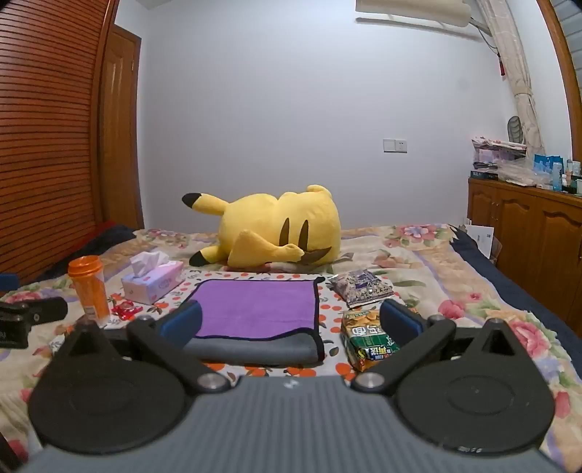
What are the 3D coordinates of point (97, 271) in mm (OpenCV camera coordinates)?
(-386, 65, 430)

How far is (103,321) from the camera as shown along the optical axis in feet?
1.464

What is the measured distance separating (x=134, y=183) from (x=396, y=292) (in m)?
2.088

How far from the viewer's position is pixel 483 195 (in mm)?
1485

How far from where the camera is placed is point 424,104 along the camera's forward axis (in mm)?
1605

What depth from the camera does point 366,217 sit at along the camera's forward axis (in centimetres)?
187.1

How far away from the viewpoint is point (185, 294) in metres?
0.615

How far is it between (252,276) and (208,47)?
6.314 ft

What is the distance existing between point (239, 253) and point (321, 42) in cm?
171.7

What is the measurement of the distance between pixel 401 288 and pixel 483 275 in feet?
1.024

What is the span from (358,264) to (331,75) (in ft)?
4.839

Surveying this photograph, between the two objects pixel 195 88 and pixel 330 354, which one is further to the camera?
pixel 195 88

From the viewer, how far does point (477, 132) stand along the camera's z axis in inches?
62.29

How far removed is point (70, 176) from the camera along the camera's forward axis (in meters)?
0.781

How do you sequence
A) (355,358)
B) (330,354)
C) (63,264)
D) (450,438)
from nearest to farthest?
(450,438), (355,358), (330,354), (63,264)

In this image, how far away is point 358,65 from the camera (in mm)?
1595

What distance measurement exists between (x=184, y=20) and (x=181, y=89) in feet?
2.320

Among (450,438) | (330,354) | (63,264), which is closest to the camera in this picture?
(450,438)

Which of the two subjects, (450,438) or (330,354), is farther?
(330,354)

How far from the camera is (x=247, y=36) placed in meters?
1.606

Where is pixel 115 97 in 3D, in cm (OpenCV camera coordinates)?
(-135.8, -108.1, 152.5)

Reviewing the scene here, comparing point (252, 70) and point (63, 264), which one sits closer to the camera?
point (63, 264)

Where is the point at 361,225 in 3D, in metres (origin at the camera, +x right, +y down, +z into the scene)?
(0.497, -0.091, 1.889)
